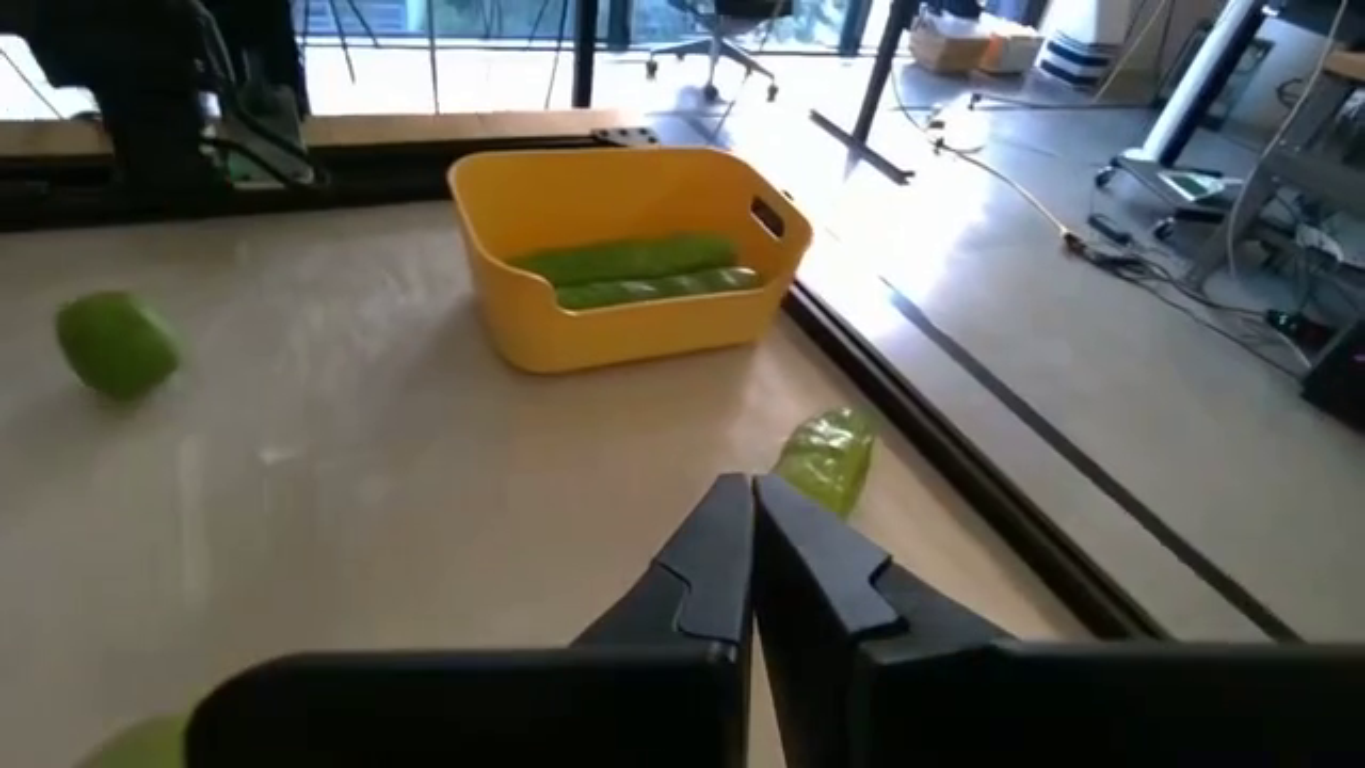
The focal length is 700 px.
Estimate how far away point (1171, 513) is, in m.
1.708
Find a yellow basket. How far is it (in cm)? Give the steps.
Location: (566, 199)
Edges: (471, 270), (804, 218)
Size in pixels = √((804 − 471)² + (270 − 218)²) = 337 px
Actual size ≈ 20.8 cm
Depth = focal length × actual size ÷ size in pixels = 700 × 20.8 ÷ 337 = 43.2 cm
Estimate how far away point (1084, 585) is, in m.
0.334
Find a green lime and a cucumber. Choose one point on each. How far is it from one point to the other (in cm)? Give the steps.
Green lime: pixel (116, 340), depth ≈ 32.4 cm
Cucumber: pixel (826, 451), depth ≈ 33.6 cm
Gap in the image plane ≈ 34.2 cm
Depth gap = 33.6 − 32.4 = 1.2 cm
Straight-line distance = √(gap in the image plane² + depth gap²) = √(34.2² + 1.2²) = 34.2 cm
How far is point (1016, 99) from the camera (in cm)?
447.5
